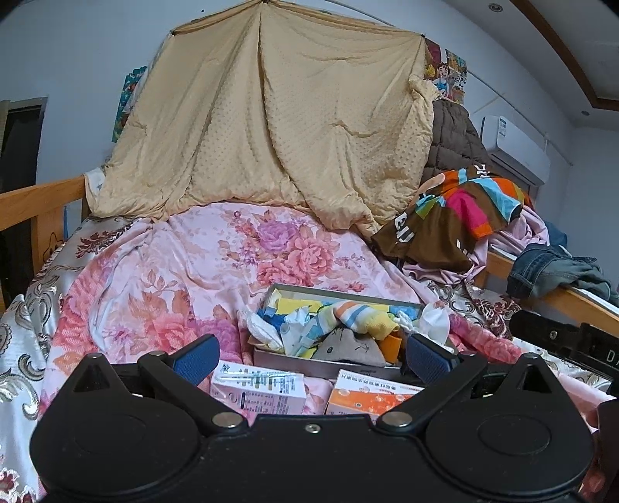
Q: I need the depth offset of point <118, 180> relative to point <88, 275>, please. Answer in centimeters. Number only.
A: 39.0
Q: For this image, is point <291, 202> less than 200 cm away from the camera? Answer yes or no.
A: yes
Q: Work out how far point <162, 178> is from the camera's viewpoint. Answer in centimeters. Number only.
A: 83.2
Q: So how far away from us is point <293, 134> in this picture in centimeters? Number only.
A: 103.3
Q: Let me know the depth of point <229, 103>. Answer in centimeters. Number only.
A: 91.9
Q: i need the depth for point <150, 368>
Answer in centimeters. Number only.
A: 7.9
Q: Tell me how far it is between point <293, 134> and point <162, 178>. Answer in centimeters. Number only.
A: 51.6
